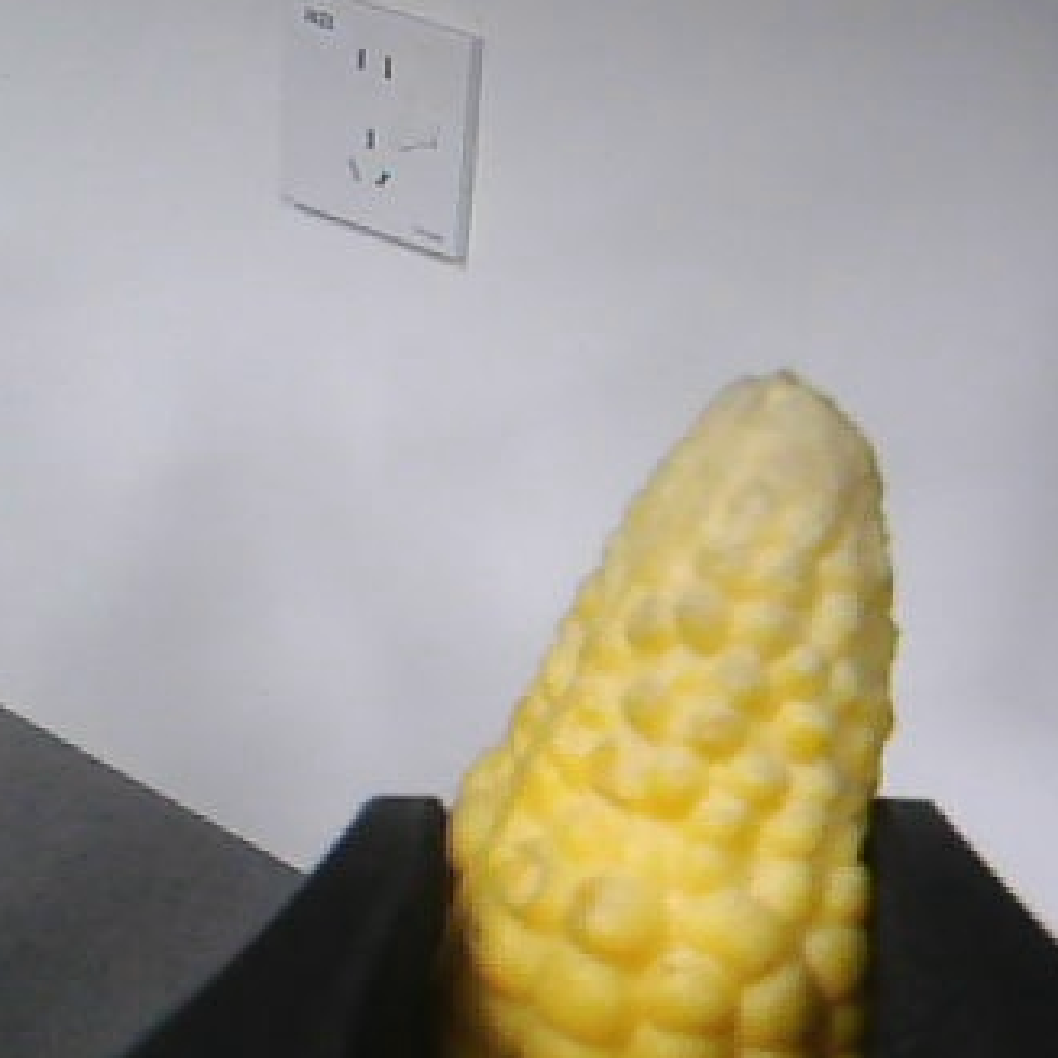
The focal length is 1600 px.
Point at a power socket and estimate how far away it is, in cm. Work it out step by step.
Pixel: (380, 82)
Opposite edges: (370, 231), (387, 9)
Apparent size = √((387 − 370)² + (231 − 9)²) = 223 px
Real size ≈ 8.9 cm
Depth = focal length × real size ÷ apparent size = 1600 × 8.9 ÷ 223 = 63.9 cm
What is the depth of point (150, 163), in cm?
70.6
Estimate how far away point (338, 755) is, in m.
0.792
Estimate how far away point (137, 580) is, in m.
0.817
